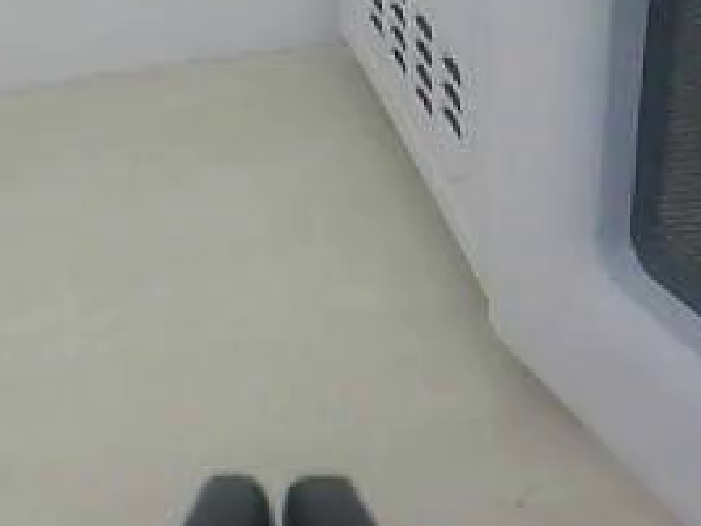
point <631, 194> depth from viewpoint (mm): 360
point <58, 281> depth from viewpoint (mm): 511
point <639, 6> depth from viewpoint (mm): 336
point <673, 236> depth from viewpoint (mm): 345
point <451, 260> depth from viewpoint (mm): 507
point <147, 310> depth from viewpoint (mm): 489
